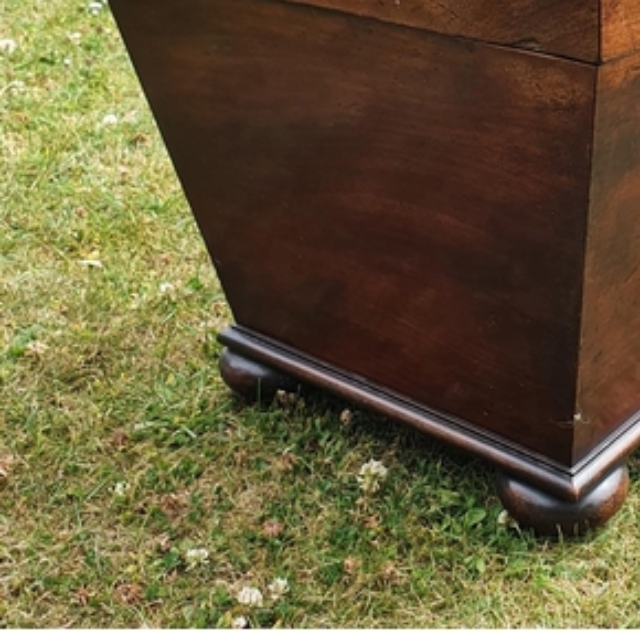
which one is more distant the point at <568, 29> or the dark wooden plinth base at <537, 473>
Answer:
I'd go with the dark wooden plinth base at <537, 473>.
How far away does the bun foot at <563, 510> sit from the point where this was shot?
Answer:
Roughly 4.9 feet from the viewpoint.
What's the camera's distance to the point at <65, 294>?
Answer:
It's about 6.2 feet away.
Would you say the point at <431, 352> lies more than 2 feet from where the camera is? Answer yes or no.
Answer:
yes
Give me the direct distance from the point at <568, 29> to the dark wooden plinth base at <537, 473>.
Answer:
About 1.3 feet apart.
